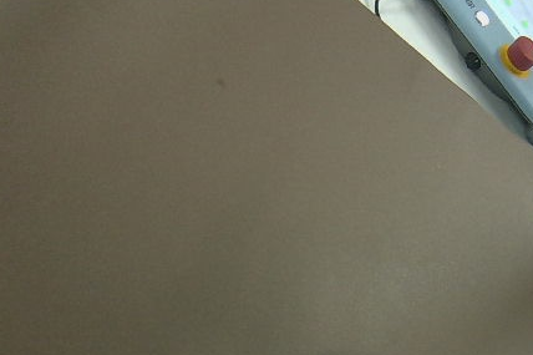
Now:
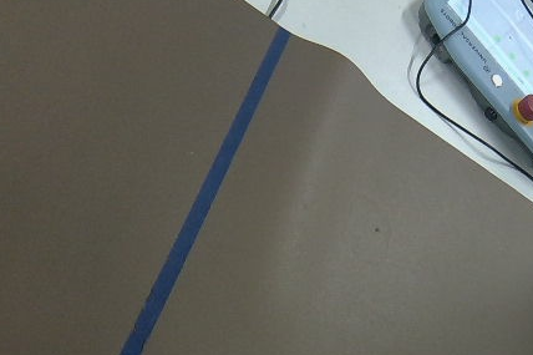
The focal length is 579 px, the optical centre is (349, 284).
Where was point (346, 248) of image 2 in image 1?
[162, 94]
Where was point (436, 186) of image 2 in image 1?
[347, 61]
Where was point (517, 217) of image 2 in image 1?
[473, 135]
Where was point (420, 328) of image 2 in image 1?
[273, 239]
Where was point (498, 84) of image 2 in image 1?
[484, 23]
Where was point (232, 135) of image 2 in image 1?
out of view
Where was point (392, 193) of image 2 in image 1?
[268, 48]
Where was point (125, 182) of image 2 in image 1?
out of view
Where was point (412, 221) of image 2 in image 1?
[295, 92]
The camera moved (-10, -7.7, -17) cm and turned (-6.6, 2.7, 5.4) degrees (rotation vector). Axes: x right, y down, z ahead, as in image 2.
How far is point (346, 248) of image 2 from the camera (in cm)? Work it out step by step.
In image 1: (162, 94)
Lens distortion: small
Without the rotation = (162, 94) rotated by (6.6, -2.7, -5.4) degrees = (101, 34)
Disparity in x = 101 - 346 = -245 px
Pixels from centre = 101 - 349 = -248 px
Depth = (focal length · move right - pixels from centre · move ahead) / disparity = (579 · (-10) - (-248) · (-17)) / (-245) = (-5790 - 4216) / (-245) = -10006 / (-245) = 40.8 cm
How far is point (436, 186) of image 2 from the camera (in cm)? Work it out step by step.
In image 1: (347, 61)
Lens distortion: small
Without the rotation = (347, 61) rotated by (6.6, -2.7, -5.4) degrees = (293, -17)
Disparity in y = -17 - 186 = -203 px
Pixels from centre = -17 - 284 = -301 px
Depth = (focal length · move down - pixels from centre · move ahead) / disparity = (579 · (-7.7) - (-301) · (-17)) / (-203) = (-4458.3 - 5117) / (-203) = -9575.3 / (-203) = 47.2 cm
